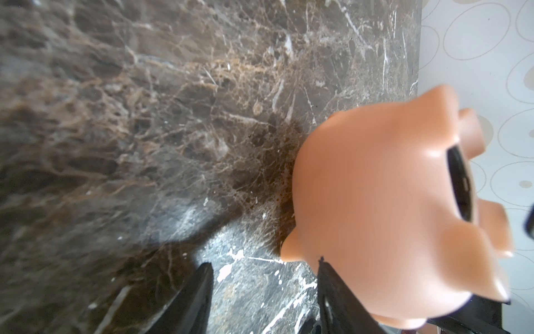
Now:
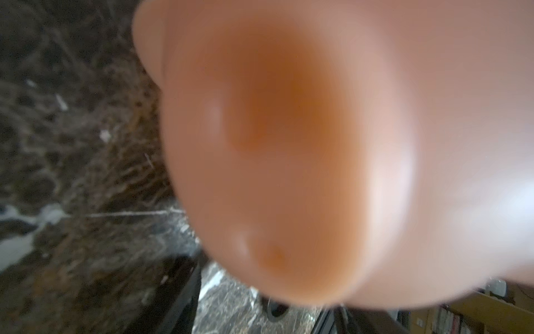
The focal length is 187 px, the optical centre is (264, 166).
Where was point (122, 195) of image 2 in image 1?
[261, 248]
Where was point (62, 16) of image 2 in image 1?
[266, 162]
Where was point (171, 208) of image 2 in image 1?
[275, 259]
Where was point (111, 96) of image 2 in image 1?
[270, 196]
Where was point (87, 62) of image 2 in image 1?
[267, 180]
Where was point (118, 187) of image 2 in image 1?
[261, 243]
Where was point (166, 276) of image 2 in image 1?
[263, 303]
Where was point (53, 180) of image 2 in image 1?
[244, 237]
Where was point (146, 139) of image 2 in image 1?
[275, 217]
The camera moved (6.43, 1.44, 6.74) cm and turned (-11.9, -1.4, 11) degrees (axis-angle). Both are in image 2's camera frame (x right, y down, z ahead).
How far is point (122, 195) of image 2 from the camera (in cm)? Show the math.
Same point in image 1: (261, 248)
Lens distortion: small, but non-square pixels can throw off triangulation
Depth ≈ 7.3 cm
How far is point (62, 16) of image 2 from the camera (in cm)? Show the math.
Same point in image 1: (266, 162)
Lens distortion: small, but non-square pixels can throw off triangulation
Depth ≈ 5.8 cm
